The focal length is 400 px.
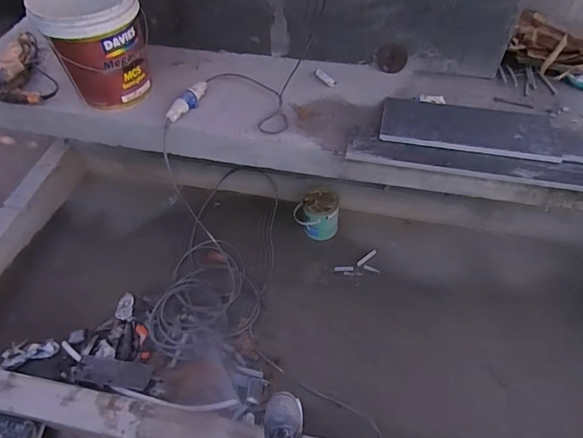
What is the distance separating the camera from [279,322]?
172.8cm

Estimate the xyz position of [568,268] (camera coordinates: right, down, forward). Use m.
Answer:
(1.258, 0.226, 1.784)

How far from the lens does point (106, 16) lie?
1185mm

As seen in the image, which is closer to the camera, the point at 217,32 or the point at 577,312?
the point at 217,32

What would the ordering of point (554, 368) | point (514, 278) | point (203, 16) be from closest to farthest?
point (203, 16)
point (554, 368)
point (514, 278)

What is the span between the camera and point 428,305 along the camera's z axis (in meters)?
1.682

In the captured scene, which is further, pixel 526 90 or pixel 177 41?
pixel 177 41

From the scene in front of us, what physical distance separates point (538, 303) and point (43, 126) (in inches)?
86.19

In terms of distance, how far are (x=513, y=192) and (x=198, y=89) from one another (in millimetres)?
1067

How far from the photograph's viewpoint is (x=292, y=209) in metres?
1.997

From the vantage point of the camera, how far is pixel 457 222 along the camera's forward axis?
1.892 m

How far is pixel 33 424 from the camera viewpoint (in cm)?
141.6

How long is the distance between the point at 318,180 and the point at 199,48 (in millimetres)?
753

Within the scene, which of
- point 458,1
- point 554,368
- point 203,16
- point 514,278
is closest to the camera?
point 458,1

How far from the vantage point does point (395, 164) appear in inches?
47.53

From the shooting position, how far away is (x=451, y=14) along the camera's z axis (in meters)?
1.266

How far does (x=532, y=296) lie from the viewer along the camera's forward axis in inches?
71.92

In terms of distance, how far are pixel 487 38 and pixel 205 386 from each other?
1553 mm

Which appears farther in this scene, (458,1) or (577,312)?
(577,312)

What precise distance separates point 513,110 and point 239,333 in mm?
1309

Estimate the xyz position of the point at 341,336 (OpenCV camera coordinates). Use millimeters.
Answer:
(215, 499, 1693)

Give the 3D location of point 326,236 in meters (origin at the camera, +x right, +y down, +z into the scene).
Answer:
(0.169, 0.086, 1.941)

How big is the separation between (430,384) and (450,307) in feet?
1.080
